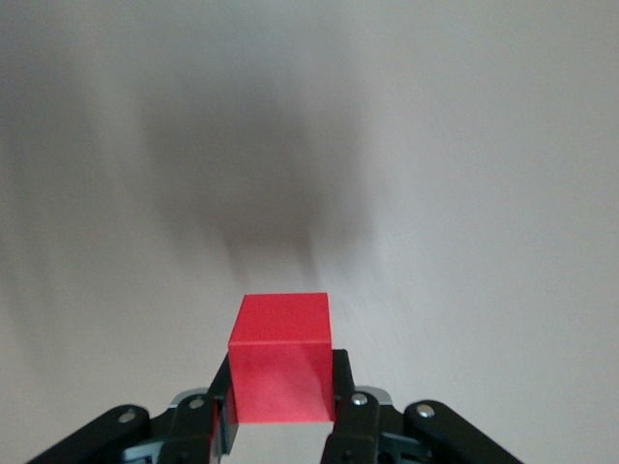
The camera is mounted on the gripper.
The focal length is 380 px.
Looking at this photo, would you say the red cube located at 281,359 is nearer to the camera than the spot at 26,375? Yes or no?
yes
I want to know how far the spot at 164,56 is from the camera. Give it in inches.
8.4 in
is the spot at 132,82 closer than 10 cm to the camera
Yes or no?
no
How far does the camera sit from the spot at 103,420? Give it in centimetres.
10.7 cm
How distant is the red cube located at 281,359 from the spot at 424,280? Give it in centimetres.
13.1 cm
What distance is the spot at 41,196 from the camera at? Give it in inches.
8.9 in
